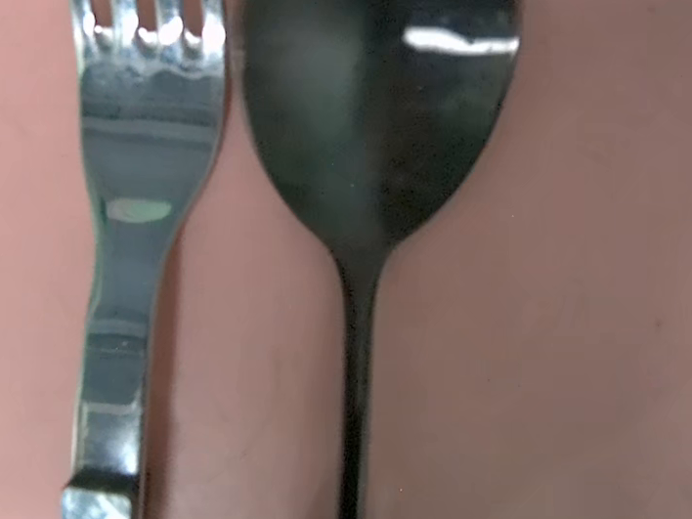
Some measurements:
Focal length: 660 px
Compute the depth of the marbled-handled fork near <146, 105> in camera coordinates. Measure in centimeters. 9.1
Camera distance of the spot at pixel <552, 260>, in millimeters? 99
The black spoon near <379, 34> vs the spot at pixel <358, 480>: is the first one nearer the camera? Yes
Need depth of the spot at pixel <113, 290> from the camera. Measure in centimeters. 10.1
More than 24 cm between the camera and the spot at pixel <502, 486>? No
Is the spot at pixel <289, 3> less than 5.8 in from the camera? Yes
